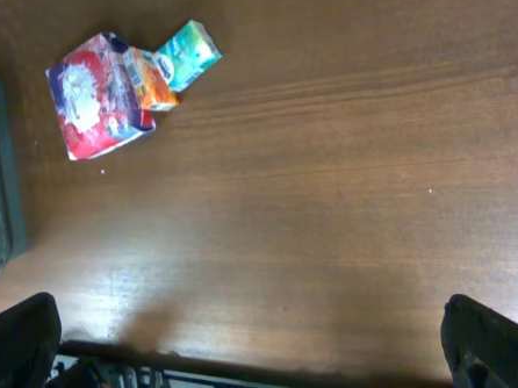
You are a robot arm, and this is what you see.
### When the tissue packet at (102, 119) is moved to the teal packet at (187, 55), does it go right or left in the photo?
right

### quick one: in the image, would the teal packet at (187, 55) go down or up to get to the tissue packet at (102, 119)?
down

